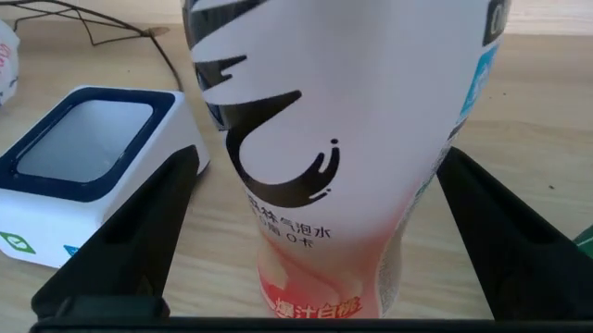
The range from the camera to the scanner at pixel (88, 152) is 7.0 inches.
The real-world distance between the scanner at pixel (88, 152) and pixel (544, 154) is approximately 12.5 inches.
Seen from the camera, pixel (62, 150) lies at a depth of 7.1 inches.
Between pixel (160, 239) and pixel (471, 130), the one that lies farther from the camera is pixel (471, 130).
